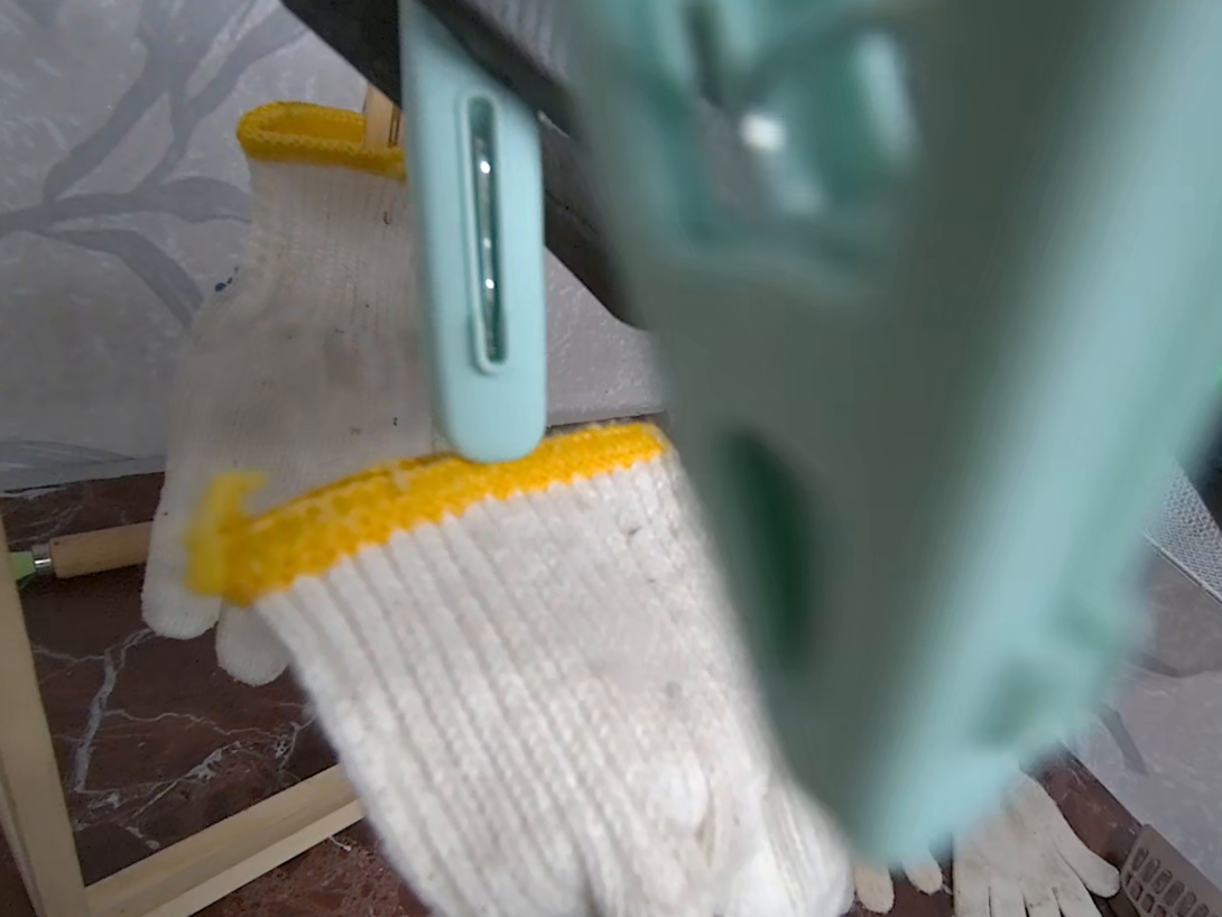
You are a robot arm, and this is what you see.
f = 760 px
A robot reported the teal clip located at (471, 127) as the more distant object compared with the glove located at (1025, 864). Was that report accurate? no
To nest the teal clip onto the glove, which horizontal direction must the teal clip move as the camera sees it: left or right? right
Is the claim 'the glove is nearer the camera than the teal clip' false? yes
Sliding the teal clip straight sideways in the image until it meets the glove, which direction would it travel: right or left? right
